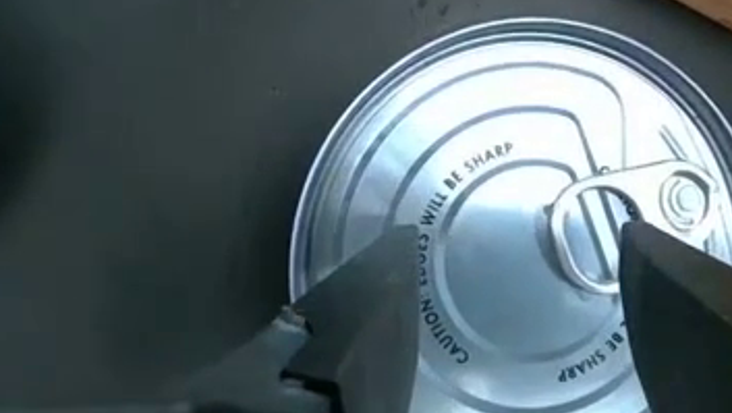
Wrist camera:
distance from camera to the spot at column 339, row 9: 0.15 m
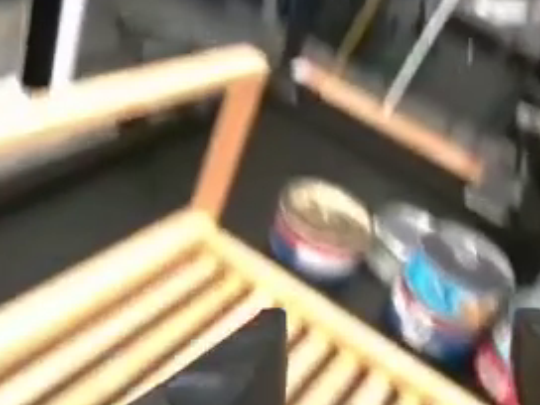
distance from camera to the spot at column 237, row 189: 0.61 m
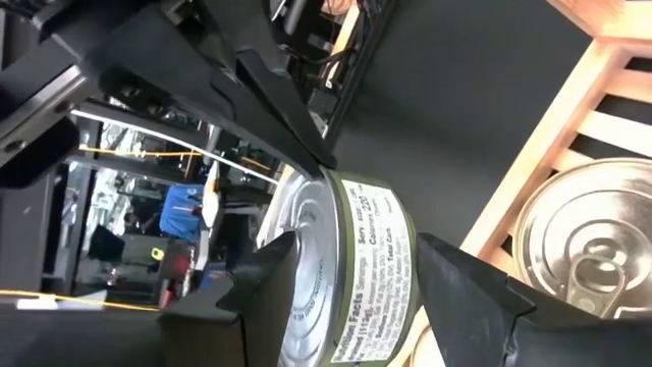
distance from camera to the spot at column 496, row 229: 0.24 m
